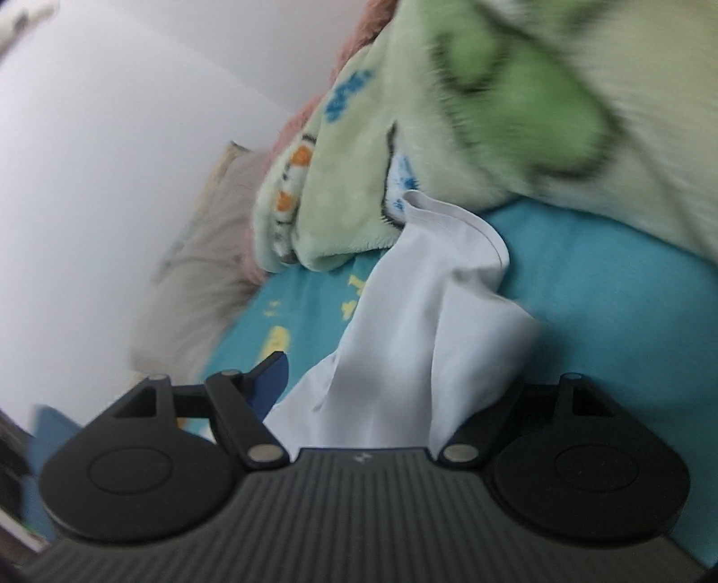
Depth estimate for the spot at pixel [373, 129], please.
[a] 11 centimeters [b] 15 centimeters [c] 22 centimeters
c
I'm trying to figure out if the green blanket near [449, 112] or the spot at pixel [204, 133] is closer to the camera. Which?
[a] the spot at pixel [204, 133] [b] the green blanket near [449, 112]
b
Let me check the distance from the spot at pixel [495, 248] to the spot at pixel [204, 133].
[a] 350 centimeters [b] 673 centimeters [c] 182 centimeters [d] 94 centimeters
d
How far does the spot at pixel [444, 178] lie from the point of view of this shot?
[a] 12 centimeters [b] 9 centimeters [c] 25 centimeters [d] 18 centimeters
d
